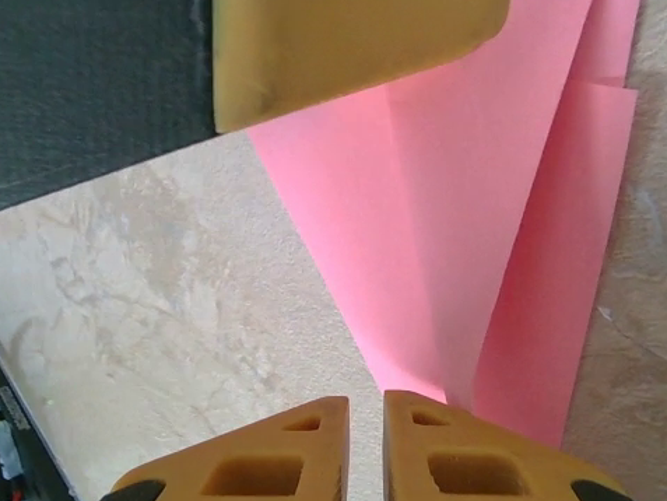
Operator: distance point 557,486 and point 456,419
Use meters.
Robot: 0.020 m
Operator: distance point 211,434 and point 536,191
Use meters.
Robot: 0.140 m
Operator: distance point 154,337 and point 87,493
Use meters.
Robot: 0.161 m
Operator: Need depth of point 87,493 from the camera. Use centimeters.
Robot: 30.6 cm
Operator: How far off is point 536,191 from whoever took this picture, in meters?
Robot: 0.082 m
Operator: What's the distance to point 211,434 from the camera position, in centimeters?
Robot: 18.2 cm
